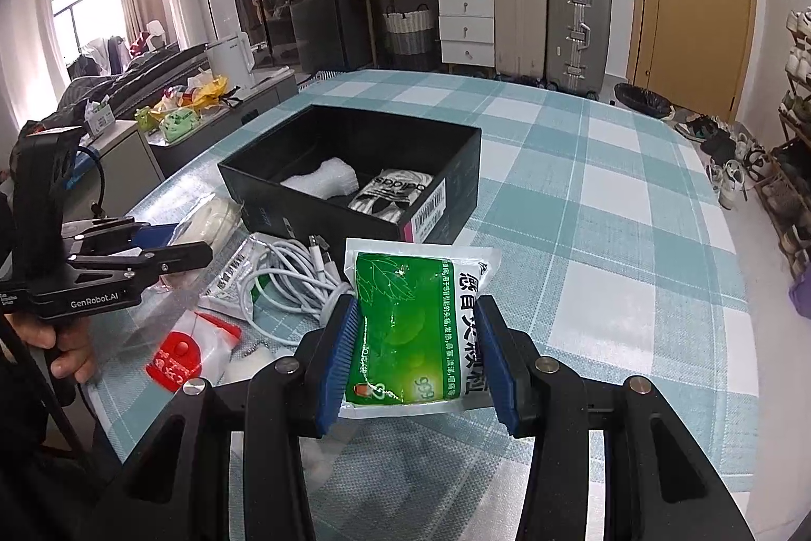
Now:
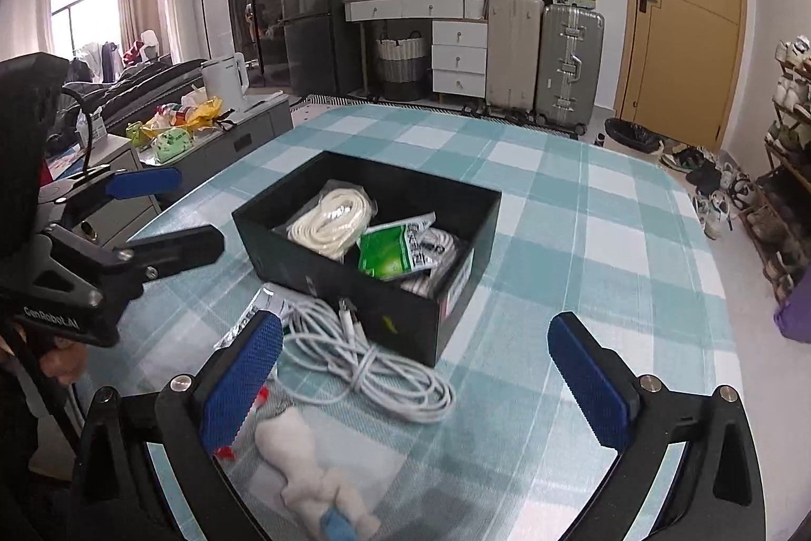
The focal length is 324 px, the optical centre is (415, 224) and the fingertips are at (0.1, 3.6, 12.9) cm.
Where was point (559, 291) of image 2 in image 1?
[551, 234]
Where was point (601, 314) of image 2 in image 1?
[596, 259]
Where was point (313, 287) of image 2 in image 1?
[290, 228]
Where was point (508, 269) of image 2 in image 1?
[497, 212]
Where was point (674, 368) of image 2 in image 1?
[678, 321]
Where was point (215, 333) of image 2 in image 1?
[203, 284]
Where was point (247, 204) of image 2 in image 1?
[233, 155]
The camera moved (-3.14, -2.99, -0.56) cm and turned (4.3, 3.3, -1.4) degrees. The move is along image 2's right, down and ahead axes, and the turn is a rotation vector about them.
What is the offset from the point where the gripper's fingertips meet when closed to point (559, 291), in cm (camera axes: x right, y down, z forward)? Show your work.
Match in image 1: (551, 234)
Lens distortion: too large to triangulate
Estimated depth ≈ 27.6 cm
Right of the camera ≈ 13.4 cm
Down from the camera ≈ 6.2 cm
From the fingertips = (right, down, depth) − fingertips = (13.4, 6.2, 27.6) − (0.1, 3.6, 12.9) = (13.3, 2.6, 14.7) cm
Is that point where the fingertips would close? no
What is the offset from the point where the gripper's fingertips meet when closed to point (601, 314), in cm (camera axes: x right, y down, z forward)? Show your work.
Match in image 1: (596, 259)
Lens distortion: too large to triangulate
Estimated depth ≈ 25.0 cm
Right of the camera ≈ 16.7 cm
Down from the camera ≈ 8.0 cm
From the fingertips = (right, down, depth) − fingertips = (16.7, 8.0, 25.0) − (0.1, 3.6, 12.9) = (16.6, 4.4, 12.1) cm
Is that point where the fingertips would close? no
